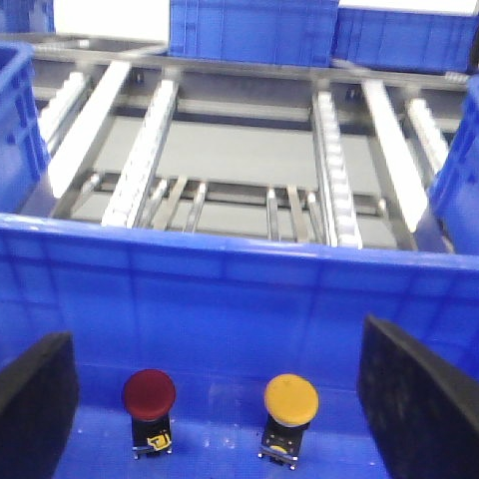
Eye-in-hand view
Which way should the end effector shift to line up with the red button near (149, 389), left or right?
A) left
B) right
A
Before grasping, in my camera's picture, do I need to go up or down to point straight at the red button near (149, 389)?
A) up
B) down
B
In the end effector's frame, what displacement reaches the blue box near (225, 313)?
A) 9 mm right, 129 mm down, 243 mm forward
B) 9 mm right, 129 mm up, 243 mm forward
A
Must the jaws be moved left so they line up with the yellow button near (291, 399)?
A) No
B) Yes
A
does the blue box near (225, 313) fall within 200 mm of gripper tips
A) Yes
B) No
B
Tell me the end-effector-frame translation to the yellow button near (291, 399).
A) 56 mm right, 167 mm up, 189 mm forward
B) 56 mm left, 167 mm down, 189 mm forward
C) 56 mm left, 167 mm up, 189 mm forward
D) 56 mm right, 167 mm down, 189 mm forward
D
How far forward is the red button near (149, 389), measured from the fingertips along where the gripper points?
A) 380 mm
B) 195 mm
B
